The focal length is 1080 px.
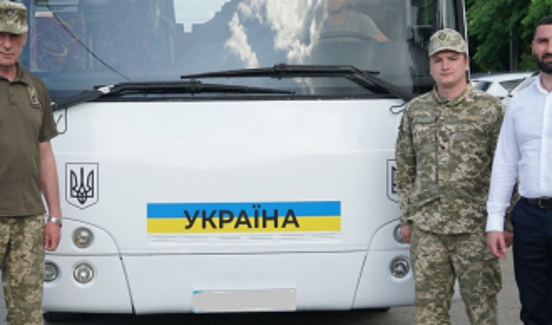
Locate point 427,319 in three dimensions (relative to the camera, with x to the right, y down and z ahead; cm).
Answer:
(76, 79, 556)

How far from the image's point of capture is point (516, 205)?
17.0 ft

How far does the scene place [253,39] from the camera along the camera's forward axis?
226 inches

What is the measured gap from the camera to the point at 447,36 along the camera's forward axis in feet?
17.9

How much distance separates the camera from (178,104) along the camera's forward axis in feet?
18.4

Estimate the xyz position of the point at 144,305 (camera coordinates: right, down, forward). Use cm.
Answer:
(-68, 74, 557)

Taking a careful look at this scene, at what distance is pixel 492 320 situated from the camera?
5.49 metres

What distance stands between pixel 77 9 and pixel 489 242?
2.45 meters

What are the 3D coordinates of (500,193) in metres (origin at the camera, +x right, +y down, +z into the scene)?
(1.05, 0.14, 5.16)

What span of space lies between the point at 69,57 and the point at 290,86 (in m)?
1.18

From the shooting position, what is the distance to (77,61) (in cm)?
565

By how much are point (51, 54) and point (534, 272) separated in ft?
8.79

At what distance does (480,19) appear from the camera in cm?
3671

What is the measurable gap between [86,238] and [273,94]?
1.22 meters

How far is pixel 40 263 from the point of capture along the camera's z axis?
5.13 m

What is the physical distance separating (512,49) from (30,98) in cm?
3550

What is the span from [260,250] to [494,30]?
107 ft

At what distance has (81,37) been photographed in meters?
5.68
